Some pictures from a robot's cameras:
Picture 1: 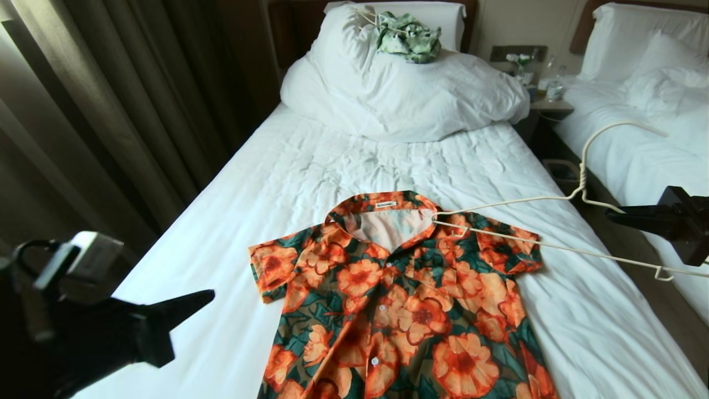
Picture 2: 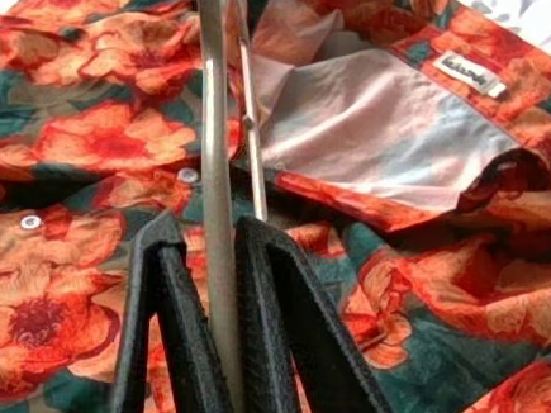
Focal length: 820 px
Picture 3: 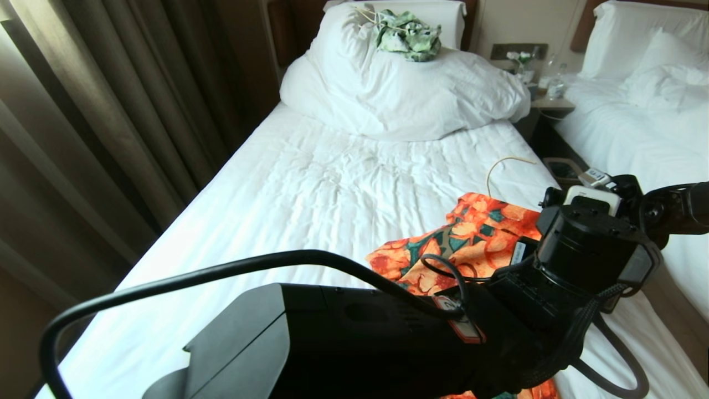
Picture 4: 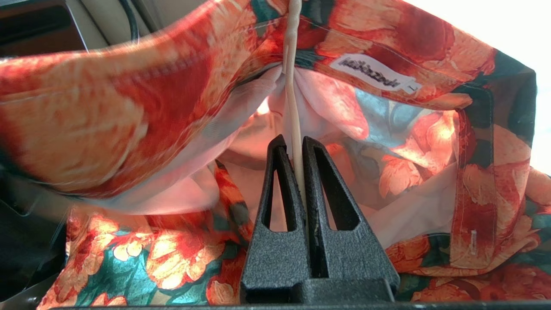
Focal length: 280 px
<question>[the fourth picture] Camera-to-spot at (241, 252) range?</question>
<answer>The distance from the camera to the spot at (241, 252) is 275 millimetres.</answer>
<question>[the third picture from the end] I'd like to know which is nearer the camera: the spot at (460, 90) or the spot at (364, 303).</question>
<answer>Of the spot at (460, 90) and the spot at (364, 303), the shallower in depth is the spot at (364, 303).</answer>
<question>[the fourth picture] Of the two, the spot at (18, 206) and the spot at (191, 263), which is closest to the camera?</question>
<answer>Of the spot at (18, 206) and the spot at (191, 263), the camera is closer to the spot at (191, 263).</answer>
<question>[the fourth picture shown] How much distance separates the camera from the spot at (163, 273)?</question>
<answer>The spot at (163, 273) has a depth from the camera of 287 millimetres.</answer>
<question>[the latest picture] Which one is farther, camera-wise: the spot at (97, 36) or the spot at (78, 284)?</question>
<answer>Between the spot at (97, 36) and the spot at (78, 284), the more distant from the lens is the spot at (97, 36).</answer>
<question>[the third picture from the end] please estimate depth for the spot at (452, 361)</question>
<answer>In camera coordinates, the spot at (452, 361) has a depth of 386 millimetres.</answer>
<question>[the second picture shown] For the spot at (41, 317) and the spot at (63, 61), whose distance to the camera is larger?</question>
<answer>Out of the spot at (41, 317) and the spot at (63, 61), the one further from the camera is the spot at (63, 61).</answer>
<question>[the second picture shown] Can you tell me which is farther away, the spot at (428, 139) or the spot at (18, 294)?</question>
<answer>Of the two, the spot at (428, 139) and the spot at (18, 294), the farther is the spot at (428, 139).</answer>
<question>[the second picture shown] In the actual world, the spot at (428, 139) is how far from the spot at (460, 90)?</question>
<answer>The straight-line distance between the spot at (428, 139) and the spot at (460, 90) is 48 millimetres.</answer>
